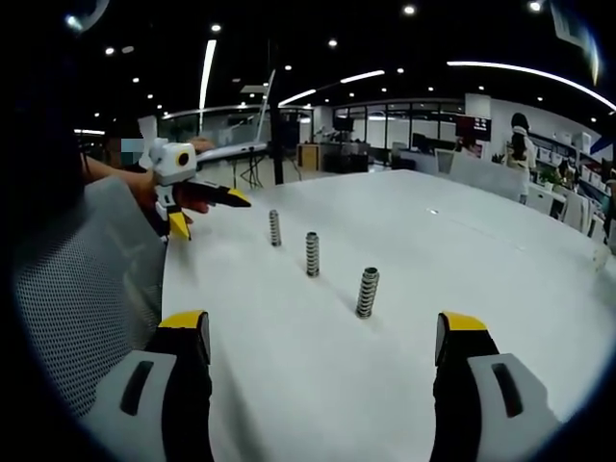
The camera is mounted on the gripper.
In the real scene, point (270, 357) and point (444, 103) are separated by 223 inches, point to point.
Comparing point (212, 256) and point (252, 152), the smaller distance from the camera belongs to point (212, 256).
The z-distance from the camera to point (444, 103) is 140 inches.
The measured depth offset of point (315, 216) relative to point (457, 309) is 11 inches.
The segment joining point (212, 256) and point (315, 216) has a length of 9 inches.
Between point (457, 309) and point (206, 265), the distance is 14 inches.
